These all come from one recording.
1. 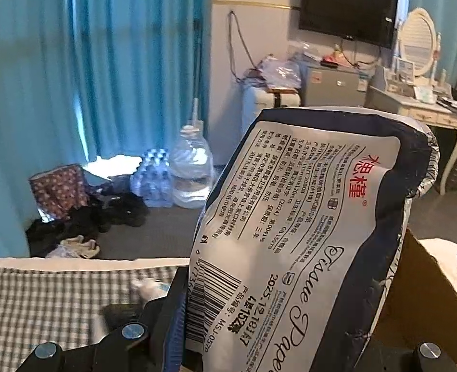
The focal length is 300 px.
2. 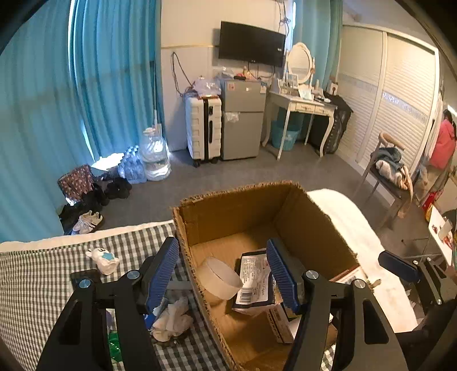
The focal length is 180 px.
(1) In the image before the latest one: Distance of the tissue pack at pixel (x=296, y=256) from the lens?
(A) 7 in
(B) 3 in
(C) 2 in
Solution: (B)
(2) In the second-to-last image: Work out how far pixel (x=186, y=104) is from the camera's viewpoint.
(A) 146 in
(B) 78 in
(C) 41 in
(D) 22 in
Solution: (B)
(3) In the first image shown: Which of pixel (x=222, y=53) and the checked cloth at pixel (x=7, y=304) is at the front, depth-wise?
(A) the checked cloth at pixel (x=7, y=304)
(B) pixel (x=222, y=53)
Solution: (A)
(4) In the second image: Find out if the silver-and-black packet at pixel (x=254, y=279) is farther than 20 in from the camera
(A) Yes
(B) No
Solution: (B)
